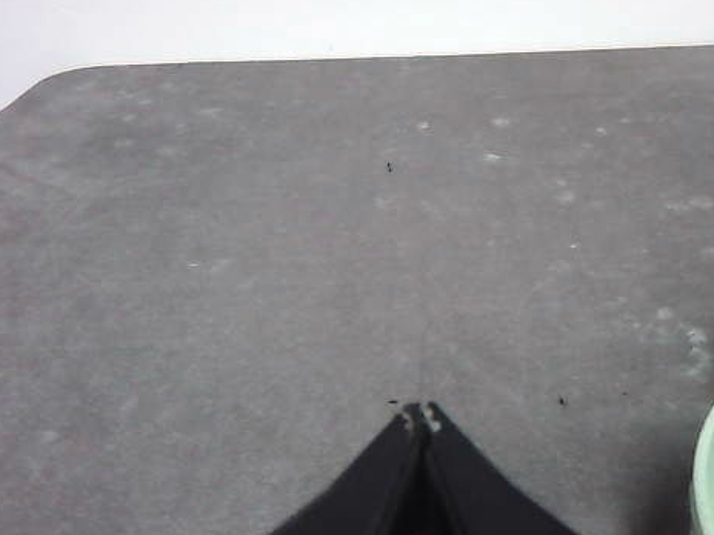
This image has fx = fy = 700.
(1) Can you see whether pixel [699, 177] or pixel [323, 501] is farther from the camera?
Solution: pixel [699, 177]
(2) distance camera pixel [346, 302]
In inches, please. Leave out the unit.
Solution: 14.9
(3) What's the camera depth reading for pixel [203, 265]? In inches, please. Leave out the unit.
Solution: 16.6
(4) I need to know which is nearer the camera, pixel [137, 123] or pixel [387, 23].
Solution: pixel [137, 123]
